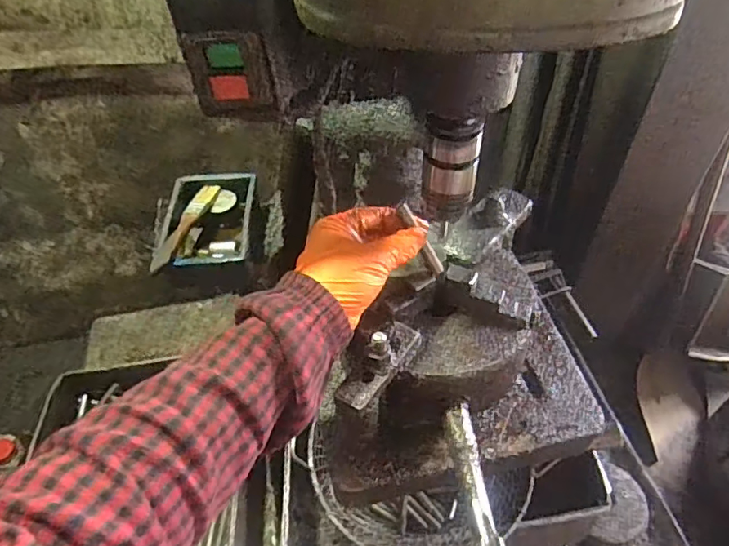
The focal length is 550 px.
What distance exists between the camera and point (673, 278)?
1.372 metres

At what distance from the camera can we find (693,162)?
108.5 cm

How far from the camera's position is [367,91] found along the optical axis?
56.9 centimetres

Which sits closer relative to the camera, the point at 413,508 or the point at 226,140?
the point at 413,508

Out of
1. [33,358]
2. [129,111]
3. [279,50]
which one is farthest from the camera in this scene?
[33,358]

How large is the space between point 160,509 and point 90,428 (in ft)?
0.202

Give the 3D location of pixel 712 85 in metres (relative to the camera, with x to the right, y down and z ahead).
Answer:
(0.632, -0.342, 0.949)

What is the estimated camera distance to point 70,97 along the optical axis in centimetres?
126.6

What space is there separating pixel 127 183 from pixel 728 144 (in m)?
1.414

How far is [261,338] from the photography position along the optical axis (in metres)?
0.386

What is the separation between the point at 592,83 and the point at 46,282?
1.611 metres

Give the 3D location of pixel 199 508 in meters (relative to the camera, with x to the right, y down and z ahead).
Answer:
(-0.101, 0.145, 0.348)

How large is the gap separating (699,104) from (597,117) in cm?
33.3

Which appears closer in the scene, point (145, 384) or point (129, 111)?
point (145, 384)

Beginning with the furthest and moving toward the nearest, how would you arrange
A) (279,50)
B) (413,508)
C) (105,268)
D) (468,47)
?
(105,268)
(413,508)
(279,50)
(468,47)

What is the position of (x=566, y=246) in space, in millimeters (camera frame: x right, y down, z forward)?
(526, -70, 1385)

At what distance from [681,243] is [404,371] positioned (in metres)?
1.140

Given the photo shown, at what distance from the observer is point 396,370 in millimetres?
471

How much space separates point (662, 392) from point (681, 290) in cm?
34.7

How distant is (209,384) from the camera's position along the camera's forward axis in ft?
1.176

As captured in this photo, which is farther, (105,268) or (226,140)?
(105,268)

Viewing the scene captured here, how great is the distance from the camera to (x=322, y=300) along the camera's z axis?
0.411m

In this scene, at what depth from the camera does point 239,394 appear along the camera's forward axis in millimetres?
362
